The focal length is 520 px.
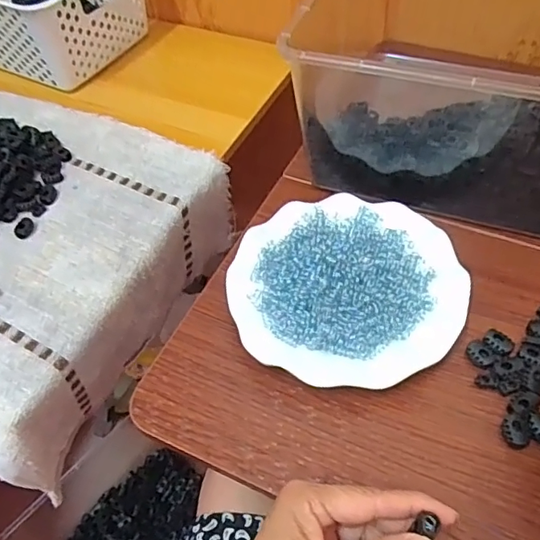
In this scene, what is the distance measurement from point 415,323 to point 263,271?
12.7 cm

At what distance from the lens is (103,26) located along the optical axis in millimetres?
672

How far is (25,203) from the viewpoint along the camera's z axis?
1.783 feet

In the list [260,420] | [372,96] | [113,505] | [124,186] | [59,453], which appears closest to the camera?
[260,420]

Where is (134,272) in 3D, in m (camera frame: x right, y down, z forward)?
(-0.130, 0.004, 0.499)

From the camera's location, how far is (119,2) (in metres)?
0.699

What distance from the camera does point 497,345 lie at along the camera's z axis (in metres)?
0.388

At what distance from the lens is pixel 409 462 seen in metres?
0.350

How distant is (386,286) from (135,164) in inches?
12.96

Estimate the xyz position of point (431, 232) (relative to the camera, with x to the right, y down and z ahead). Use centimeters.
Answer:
(13.6, -3.0, 44.3)

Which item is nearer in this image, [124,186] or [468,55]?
[124,186]

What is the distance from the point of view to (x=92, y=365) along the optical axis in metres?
0.476

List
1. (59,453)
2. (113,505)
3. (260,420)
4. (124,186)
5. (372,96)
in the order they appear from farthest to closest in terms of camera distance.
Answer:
(113,505), (372,96), (124,186), (59,453), (260,420)

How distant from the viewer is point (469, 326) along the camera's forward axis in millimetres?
405

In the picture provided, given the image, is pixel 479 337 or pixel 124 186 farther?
pixel 124 186

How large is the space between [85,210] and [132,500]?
490 millimetres

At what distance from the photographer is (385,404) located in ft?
1.233

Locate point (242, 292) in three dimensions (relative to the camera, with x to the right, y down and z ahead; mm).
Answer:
(-22, 19, 412)

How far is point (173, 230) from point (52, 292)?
0.133 metres

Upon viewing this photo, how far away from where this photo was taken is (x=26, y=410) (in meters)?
0.413

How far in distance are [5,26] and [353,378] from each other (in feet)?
1.925

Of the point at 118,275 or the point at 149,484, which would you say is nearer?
the point at 118,275
